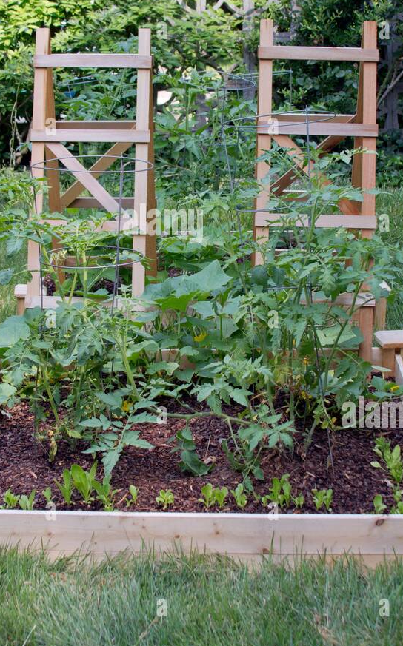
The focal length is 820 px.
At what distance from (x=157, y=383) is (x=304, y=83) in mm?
4878

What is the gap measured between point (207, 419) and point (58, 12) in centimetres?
501

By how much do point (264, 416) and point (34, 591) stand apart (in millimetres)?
802

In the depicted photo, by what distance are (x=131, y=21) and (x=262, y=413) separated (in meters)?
4.87

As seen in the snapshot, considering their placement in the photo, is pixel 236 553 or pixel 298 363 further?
pixel 298 363

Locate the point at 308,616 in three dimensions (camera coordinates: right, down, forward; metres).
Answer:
(0.25, 0.69, 2.00)

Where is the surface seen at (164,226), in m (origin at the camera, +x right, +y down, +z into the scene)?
(-0.15, -0.39, 3.26)

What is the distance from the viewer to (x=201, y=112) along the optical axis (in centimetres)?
675

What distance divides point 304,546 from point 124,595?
506 mm

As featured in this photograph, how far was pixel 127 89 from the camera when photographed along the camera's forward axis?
5.36m

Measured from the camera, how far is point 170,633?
1.95 m

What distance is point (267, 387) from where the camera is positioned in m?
2.58

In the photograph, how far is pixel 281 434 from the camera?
226 centimetres

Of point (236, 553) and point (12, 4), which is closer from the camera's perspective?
point (236, 553)

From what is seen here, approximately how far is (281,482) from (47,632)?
81cm

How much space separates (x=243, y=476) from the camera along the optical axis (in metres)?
2.50

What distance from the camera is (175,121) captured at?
4470mm

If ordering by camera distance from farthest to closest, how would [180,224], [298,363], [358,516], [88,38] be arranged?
[88,38]
[180,224]
[298,363]
[358,516]

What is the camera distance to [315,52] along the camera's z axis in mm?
3192

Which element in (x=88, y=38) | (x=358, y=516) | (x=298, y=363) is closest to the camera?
(x=358, y=516)

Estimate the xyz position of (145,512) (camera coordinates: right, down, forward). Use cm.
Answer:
(-15, 52, 228)

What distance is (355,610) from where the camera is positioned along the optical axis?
6.65 feet

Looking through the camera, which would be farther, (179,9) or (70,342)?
(179,9)
